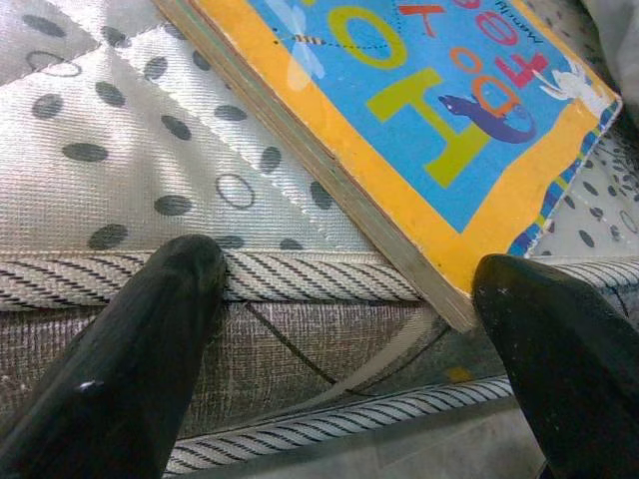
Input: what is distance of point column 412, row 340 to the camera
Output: 11.6 centimetres
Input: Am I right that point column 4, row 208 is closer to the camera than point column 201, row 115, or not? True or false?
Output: true
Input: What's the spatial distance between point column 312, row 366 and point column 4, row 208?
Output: 7.8 centimetres
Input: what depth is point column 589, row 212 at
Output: 18.7 centimetres
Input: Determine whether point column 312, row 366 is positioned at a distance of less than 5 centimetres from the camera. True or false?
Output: false
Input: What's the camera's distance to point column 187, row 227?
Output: 10.3 centimetres
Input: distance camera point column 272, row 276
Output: 10.3 centimetres
